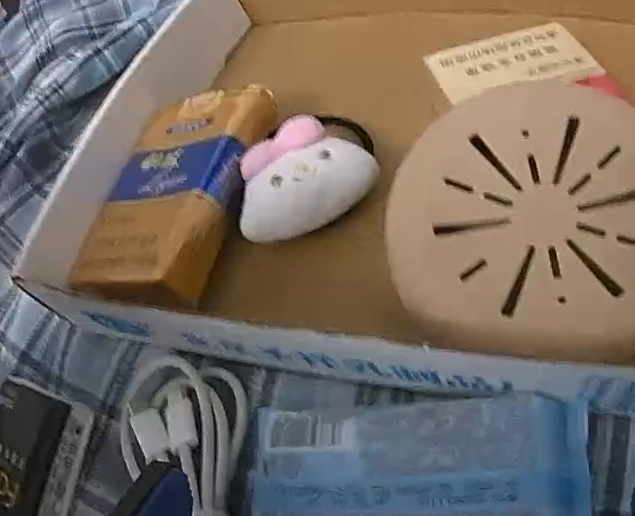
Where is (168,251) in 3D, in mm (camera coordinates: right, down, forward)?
(-46, -3, 162)

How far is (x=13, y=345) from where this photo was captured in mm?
211

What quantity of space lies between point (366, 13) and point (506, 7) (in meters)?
0.068

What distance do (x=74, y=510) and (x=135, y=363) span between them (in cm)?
5.7

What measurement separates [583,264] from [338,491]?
0.077 meters

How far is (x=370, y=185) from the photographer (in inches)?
6.67

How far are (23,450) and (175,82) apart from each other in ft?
0.536

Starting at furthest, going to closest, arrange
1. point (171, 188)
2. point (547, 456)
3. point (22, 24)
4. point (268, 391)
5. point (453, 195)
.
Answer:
1. point (22, 24)
2. point (171, 188)
3. point (268, 391)
4. point (453, 195)
5. point (547, 456)

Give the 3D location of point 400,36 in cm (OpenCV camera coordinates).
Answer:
(3.4, -10.1, 22.6)

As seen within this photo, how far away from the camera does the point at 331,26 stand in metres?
0.247

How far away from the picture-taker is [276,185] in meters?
0.165

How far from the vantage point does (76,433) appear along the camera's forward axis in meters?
0.161

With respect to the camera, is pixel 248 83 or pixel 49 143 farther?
pixel 49 143

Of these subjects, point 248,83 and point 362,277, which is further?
point 248,83

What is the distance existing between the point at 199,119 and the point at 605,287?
0.508 feet

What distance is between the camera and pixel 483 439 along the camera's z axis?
0.353 feet

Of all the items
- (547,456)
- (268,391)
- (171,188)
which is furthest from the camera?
(171,188)

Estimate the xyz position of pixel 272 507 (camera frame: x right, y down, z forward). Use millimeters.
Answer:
(-12, 58, 116)

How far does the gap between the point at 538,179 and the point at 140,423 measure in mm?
135

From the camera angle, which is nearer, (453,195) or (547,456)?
(547,456)

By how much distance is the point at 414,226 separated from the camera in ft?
0.430

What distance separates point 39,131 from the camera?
0.908 ft

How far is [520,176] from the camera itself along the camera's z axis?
12.6 cm
